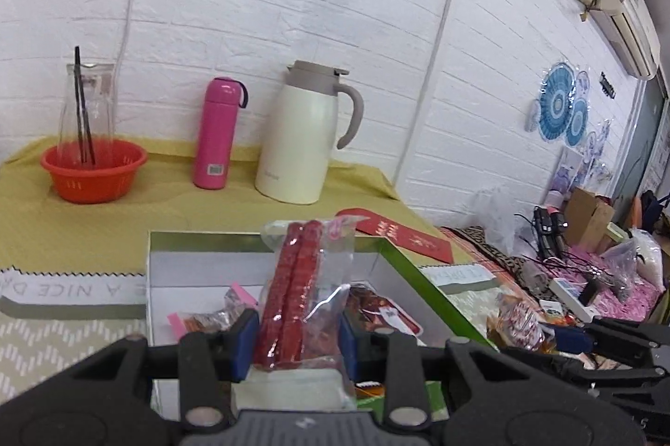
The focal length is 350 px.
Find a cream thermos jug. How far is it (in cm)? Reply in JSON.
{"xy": [301, 136], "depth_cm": 60.2}
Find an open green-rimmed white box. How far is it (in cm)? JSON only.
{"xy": [383, 242], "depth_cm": 43.0}
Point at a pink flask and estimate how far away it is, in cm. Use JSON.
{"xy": [217, 134], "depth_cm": 57.8}
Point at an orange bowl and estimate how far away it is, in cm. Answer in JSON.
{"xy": [94, 173], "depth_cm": 41.5}
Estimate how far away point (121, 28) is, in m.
0.473
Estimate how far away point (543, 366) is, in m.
0.155
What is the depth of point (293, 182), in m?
0.636
